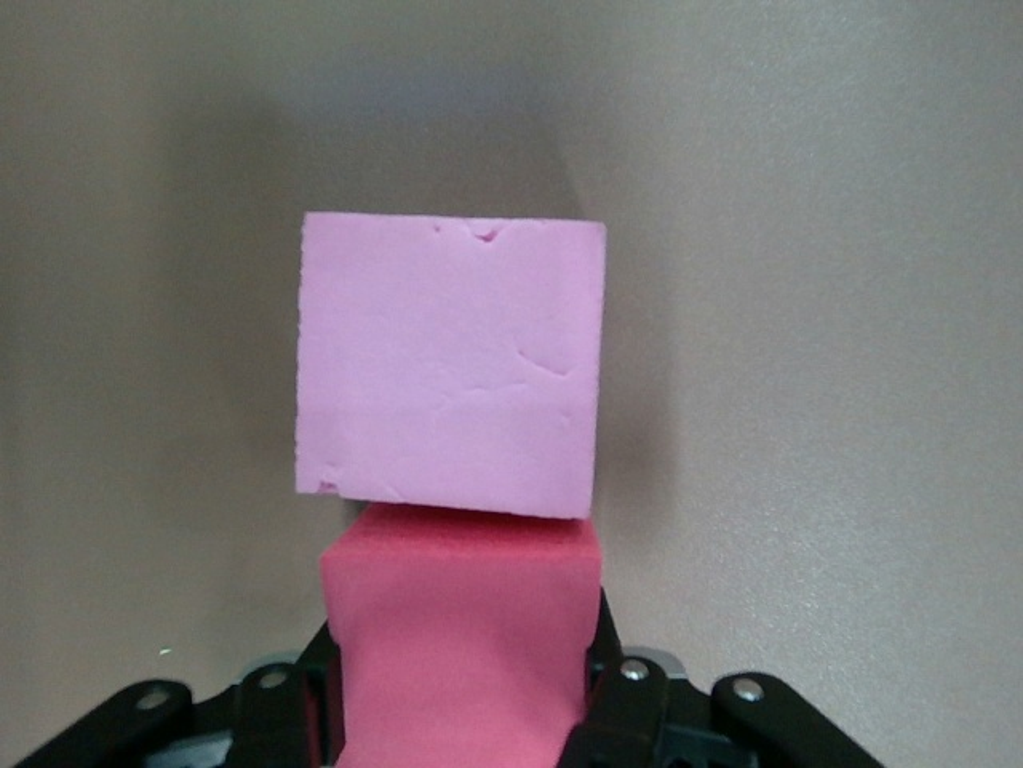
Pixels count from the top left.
Measure the width of the pink block seen at <449, 343> from the image. (in centimetres) Answer: 6.2 centimeters
